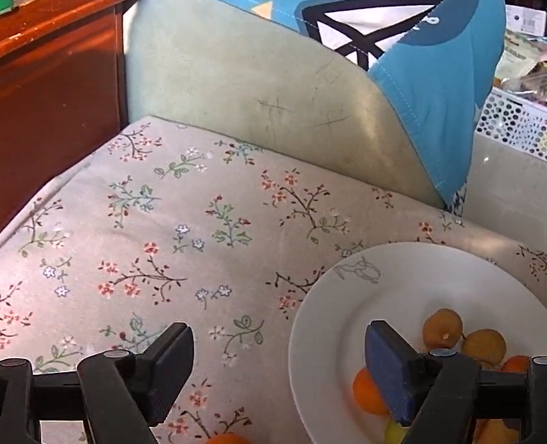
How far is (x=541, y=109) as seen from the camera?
3.524 feet

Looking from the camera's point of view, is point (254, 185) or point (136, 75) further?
point (136, 75)

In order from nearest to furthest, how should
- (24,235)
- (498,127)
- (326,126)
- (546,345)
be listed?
(546,345) < (24,235) < (326,126) < (498,127)

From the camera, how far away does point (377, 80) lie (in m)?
0.346

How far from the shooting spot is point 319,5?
1.095ft

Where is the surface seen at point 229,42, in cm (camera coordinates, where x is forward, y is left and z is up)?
(38.3, 3.8, 15.3)

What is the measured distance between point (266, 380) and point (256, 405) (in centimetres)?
1.8

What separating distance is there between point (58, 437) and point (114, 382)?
0.186 m

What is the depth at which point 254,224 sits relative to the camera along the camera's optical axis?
0.367 metres

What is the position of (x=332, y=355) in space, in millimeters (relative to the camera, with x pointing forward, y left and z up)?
(283, -36, -82)

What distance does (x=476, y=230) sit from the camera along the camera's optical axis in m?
0.386

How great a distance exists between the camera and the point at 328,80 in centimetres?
37.1

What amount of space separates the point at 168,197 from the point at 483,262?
10.10 inches

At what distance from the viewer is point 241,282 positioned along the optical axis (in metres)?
0.326

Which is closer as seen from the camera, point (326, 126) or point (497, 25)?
point (497, 25)

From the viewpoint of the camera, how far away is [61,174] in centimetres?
38.0

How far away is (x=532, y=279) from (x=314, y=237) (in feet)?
0.626
